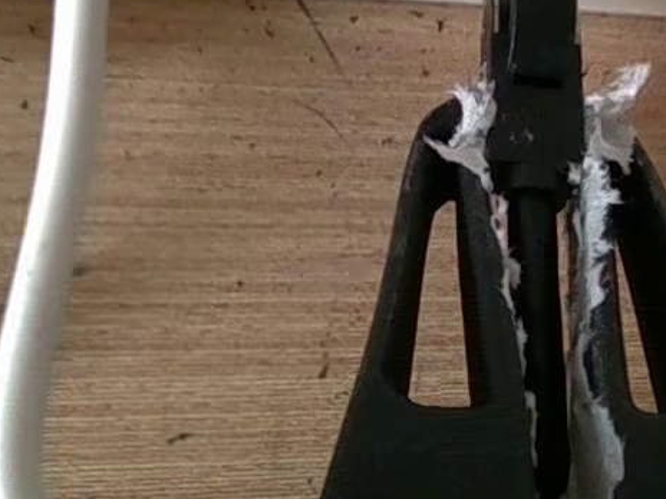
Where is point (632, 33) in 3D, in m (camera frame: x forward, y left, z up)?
(0.143, -0.048, 0.035)

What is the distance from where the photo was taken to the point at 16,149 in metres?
0.131

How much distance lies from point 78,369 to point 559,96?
0.234 feet

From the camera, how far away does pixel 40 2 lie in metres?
0.134

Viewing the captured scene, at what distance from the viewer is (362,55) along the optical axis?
0.446 feet

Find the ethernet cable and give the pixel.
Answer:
[536,55]

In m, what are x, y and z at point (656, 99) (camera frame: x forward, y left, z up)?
(0.141, -0.051, 0.024)

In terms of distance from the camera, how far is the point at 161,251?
129 millimetres

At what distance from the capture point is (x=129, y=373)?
0.126m

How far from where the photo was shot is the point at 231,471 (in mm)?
126

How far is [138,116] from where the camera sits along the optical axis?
13.2 centimetres

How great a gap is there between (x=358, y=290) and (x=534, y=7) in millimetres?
46

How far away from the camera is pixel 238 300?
0.129 metres

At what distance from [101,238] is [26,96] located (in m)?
0.023
